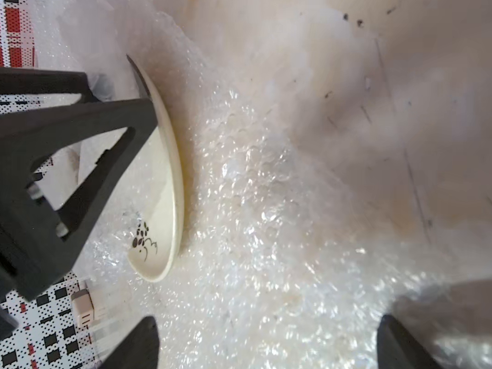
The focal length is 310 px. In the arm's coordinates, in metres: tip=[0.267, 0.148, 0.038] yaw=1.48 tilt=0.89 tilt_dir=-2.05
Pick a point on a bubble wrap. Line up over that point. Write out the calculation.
Bubble wrap: at (273, 249)
Going straight down, the gripper lands at: (331, 296)
Gap right in the image ~ -0.032 m
Gap up in the image ~ 0.007 m
Image right, in the arm's axes = (cos(yaw), sin(yaw)) = (cos(1.48), sin(1.48)) = (0.091, 0.996)
Image up, in the arm's axes = (-sin(yaw), cos(yaw)) = (-0.996, 0.091)
Move = gap right * image right + gap up * image up = -0.032 * (0.091, 0.996) + 0.007 * (-0.996, 0.091) = (-0.010, -0.031) m
Goal = tip + move = (0.267, 0.148) + (-0.010, -0.031) = (0.257, 0.117) m
Distance to move = sqrt((-0.010)**2 + (-0.031)**2) = 0.033 m
Lined up already (within 0.02 m)? 0.033 >= 0.02, so no
